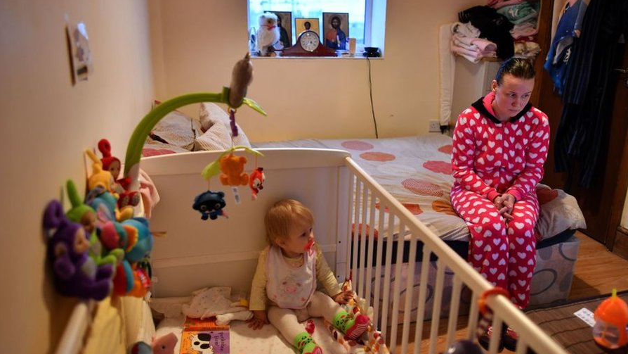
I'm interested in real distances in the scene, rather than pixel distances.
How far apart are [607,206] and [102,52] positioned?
2.86 metres

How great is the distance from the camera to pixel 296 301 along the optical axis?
1649mm

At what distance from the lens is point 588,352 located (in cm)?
153

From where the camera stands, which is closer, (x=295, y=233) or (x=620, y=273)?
(x=295, y=233)

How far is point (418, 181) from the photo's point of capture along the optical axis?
98.2 inches

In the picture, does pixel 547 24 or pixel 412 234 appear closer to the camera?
pixel 412 234

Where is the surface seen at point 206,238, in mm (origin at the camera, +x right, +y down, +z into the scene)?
(-384, 218, 1679)

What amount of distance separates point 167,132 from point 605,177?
2.55 metres

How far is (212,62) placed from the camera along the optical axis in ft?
10.7

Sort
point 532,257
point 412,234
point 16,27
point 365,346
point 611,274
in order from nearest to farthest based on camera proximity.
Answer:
point 16,27, point 412,234, point 365,346, point 532,257, point 611,274

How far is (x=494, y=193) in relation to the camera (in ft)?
6.51

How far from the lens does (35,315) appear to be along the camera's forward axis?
0.72 meters

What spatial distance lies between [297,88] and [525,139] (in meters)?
1.83

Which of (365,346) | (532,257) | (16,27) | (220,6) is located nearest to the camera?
(16,27)

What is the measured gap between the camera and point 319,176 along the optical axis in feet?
5.57

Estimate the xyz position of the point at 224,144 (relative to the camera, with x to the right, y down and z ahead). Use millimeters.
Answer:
(-410, -148, 2156)

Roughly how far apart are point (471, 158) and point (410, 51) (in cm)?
174

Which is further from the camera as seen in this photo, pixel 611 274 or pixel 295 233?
pixel 611 274

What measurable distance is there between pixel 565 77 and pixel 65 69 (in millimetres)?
2846

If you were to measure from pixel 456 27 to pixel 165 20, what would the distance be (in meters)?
2.09

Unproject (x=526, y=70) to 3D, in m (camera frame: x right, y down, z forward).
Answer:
(0.85, -0.43, 1.87)

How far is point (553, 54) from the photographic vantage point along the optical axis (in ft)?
9.80

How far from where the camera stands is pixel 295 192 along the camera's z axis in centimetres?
170
